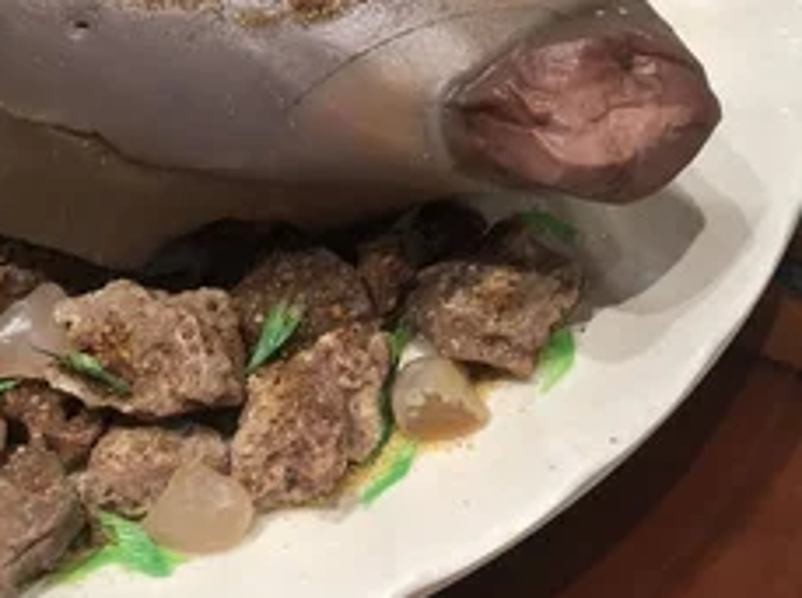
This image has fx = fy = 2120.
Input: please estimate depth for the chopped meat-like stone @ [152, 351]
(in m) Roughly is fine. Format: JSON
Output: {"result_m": 0.63}
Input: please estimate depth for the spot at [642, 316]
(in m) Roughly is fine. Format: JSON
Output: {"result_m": 0.66}
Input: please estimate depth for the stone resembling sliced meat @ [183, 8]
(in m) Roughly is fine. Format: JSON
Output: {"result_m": 0.63}
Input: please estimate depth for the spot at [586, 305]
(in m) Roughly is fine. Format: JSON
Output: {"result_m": 0.67}
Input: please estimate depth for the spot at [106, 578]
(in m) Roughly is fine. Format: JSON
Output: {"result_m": 0.61}
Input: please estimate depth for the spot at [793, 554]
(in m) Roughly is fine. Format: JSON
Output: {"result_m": 0.65}
